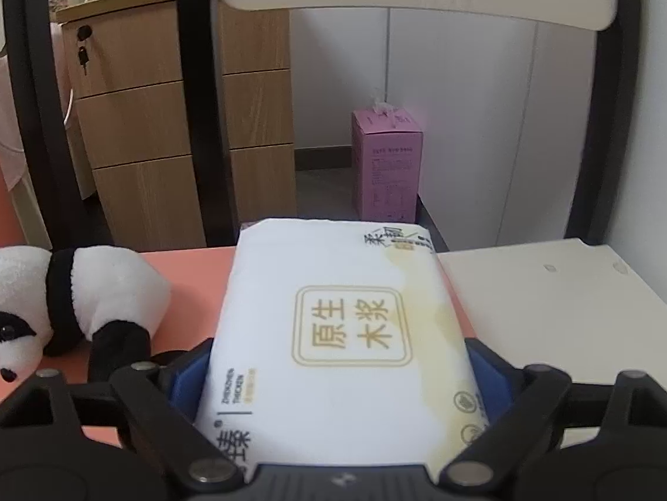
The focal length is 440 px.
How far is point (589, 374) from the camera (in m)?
0.230
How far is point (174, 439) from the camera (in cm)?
6.3
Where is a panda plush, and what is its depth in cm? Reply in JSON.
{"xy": [34, 303], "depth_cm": 16.0}
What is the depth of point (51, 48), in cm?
24.9
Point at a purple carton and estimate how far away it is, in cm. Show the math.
Location: (386, 138)
Edges: (353, 165), (419, 165)
Size in the image = 419 - 353 = 66 px
True size ≈ 15.0 cm
Depth = focal length · true size / size in the image = 440 · 15.0 / 66 = 100.0 cm
